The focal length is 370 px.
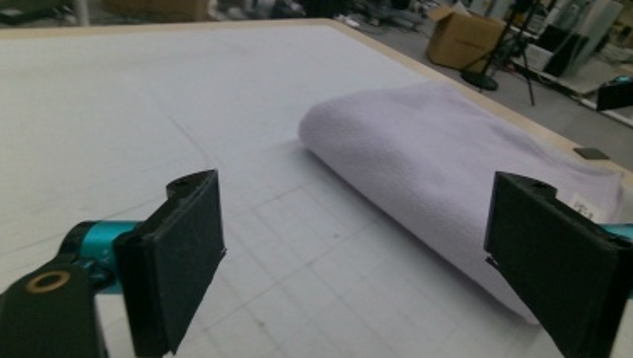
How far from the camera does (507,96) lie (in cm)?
247.6

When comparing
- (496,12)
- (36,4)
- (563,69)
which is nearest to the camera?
(36,4)

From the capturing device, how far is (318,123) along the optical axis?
0.245 metres

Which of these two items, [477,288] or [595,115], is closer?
[477,288]

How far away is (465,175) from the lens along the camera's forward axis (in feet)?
0.748

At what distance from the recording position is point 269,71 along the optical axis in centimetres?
36.5

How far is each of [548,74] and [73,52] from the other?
11.050 ft

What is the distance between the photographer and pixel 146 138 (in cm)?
23.9

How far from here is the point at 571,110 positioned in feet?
8.510

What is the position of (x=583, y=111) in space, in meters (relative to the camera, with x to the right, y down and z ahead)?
(1.942, -0.489, 2.611)

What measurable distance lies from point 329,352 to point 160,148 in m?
0.162

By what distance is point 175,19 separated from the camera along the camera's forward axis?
2058 millimetres

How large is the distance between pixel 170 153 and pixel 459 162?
0.617ft

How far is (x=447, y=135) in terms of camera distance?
27.1 cm

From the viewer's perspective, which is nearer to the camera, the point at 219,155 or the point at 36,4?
the point at 219,155

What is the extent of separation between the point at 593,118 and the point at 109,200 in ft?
10.423

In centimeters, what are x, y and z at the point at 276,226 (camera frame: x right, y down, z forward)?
(-2.3, 2.6, 20.6)
